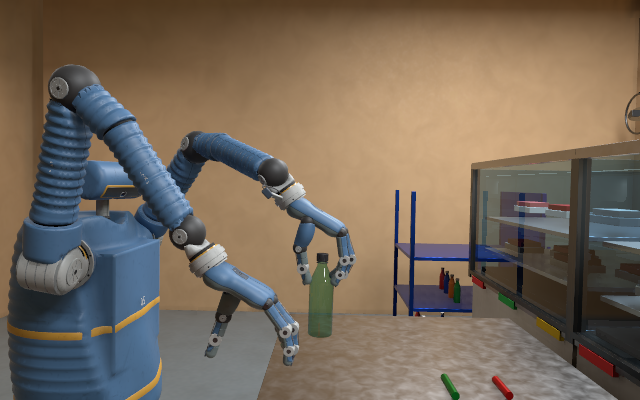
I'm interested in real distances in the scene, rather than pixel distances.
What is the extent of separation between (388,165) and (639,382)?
4.134 meters

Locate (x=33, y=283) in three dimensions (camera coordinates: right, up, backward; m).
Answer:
(-0.685, -0.200, -1.120)

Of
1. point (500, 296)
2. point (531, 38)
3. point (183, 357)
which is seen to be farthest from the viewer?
point (531, 38)

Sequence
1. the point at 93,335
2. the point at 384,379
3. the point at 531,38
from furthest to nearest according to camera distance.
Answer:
the point at 531,38
the point at 384,379
the point at 93,335

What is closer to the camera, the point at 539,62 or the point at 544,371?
the point at 544,371

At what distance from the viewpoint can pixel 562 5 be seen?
5.621 metres

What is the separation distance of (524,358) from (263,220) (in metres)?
4.163

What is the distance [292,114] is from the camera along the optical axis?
18.768 ft

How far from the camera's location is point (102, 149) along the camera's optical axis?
18.945ft

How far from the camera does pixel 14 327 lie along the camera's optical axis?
49.80 inches

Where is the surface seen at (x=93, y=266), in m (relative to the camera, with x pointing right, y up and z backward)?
(-0.600, -0.176, -1.240)

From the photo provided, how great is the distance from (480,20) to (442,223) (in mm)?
2491

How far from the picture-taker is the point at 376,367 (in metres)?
1.804

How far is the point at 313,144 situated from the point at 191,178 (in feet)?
13.758

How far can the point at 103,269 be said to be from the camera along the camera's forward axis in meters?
1.289

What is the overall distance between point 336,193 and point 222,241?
1.529m

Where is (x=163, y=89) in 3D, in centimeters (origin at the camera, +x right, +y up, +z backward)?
(-191.7, 135.4, -573.6)

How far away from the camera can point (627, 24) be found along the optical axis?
5.616m

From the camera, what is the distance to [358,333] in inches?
87.06

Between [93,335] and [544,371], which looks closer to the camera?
[93,335]

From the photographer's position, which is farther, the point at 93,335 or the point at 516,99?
the point at 516,99

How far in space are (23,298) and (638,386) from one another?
2130 mm

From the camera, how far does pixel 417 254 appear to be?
414.5cm
